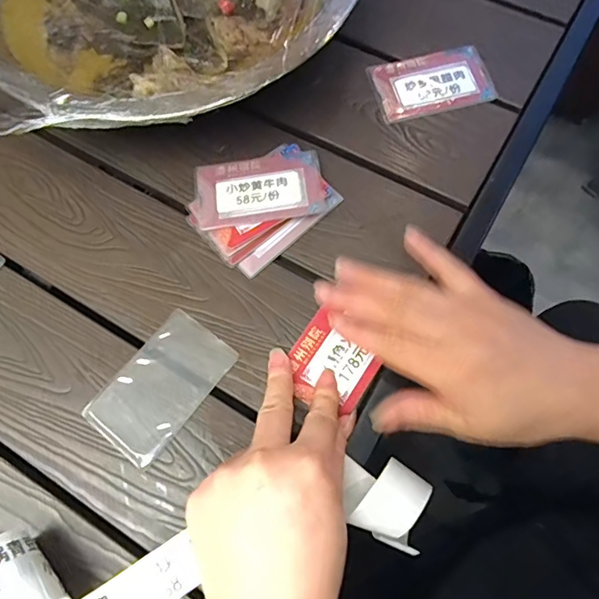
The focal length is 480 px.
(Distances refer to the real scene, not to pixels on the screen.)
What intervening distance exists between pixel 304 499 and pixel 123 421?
0.143 metres

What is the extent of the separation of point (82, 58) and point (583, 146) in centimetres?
134.8

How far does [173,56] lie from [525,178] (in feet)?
3.859

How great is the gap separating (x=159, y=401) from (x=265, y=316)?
3.48 inches

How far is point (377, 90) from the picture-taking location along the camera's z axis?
389 millimetres

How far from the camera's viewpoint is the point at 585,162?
131.7cm

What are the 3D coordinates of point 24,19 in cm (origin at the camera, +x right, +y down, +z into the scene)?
(-21.0, -21.4, 37.0)

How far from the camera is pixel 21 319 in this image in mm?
339

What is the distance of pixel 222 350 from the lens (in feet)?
1.060

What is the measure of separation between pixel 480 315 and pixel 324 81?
0.239m

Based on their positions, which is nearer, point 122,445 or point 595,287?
point 122,445

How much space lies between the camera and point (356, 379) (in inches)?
12.18

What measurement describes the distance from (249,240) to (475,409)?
183mm

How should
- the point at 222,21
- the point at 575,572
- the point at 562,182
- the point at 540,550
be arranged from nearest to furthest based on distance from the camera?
the point at 575,572
the point at 540,550
the point at 222,21
the point at 562,182

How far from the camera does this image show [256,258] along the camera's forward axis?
13.47 inches

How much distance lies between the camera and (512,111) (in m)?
0.379

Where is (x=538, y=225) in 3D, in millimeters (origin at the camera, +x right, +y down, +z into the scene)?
(604, -186, 1222)

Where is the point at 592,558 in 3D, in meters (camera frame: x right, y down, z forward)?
(0.135, 0.119, 0.223)

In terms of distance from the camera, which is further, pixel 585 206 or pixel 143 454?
pixel 585 206

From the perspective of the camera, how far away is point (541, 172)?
127.5 cm

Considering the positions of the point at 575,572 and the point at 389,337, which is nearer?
the point at 575,572

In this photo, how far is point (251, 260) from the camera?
0.342m

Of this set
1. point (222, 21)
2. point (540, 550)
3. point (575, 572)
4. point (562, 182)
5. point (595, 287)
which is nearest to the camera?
point (575, 572)
